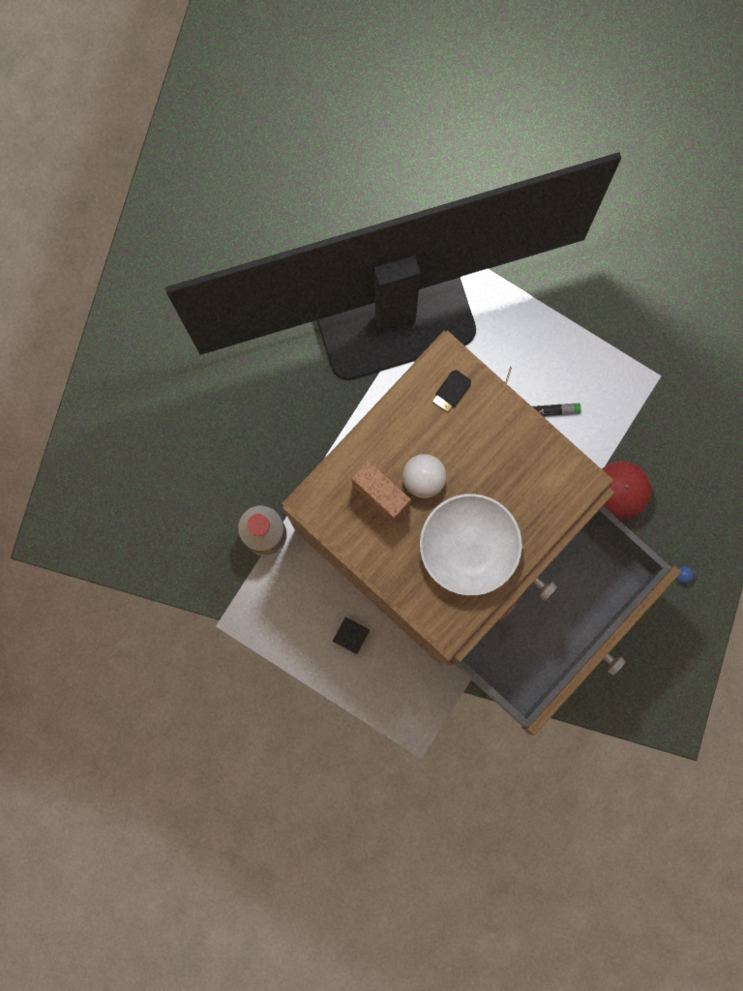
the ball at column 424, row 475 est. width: 5 cm.
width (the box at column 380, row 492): 4 cm.
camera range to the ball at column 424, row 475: 193 cm.
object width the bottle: 6 cm.
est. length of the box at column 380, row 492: 7 cm.
